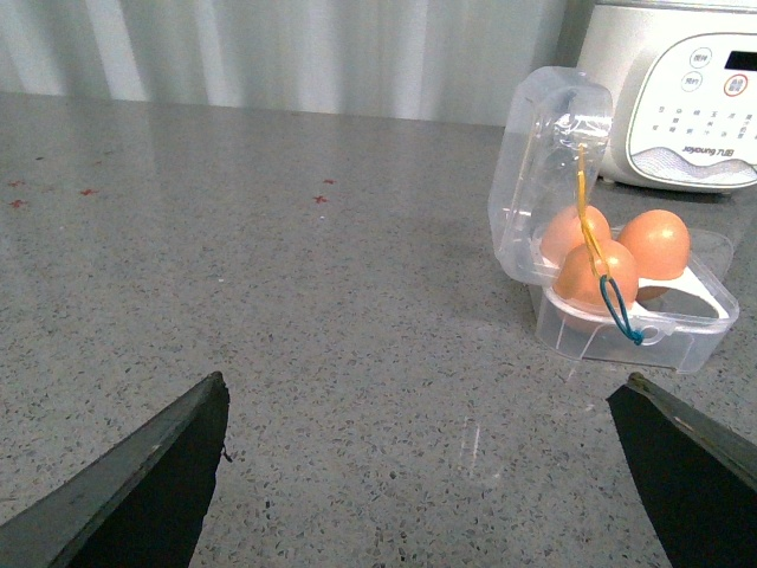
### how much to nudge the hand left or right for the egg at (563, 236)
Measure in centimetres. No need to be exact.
Approximately 10 centimetres right.

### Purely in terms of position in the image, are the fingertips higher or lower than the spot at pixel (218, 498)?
The fingertips are higher in the image.

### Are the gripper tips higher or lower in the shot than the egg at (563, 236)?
In the shot, the gripper tips appear lower than the egg at (563, 236).

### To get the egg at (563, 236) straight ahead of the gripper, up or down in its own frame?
You'd move down.

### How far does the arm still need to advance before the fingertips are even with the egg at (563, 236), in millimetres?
Approx. 168 millimetres.

